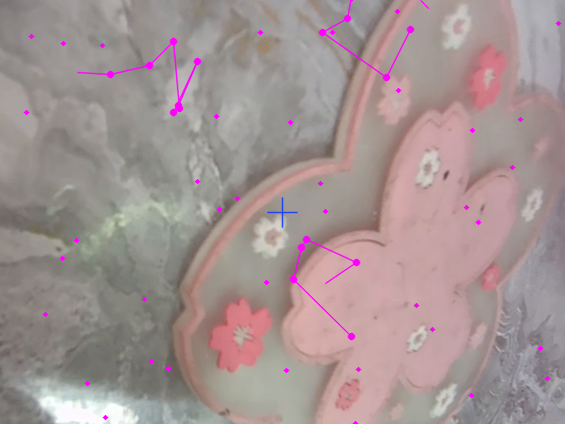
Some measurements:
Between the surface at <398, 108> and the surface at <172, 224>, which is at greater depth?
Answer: the surface at <398, 108>
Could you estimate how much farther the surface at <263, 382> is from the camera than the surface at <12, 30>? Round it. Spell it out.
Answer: six centimetres
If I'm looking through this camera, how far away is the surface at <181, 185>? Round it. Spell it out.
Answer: eight centimetres
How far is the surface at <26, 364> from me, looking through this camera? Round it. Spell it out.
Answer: seven centimetres
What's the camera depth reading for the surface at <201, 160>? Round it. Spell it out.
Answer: eight centimetres
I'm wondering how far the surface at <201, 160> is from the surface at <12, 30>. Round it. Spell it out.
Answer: four centimetres
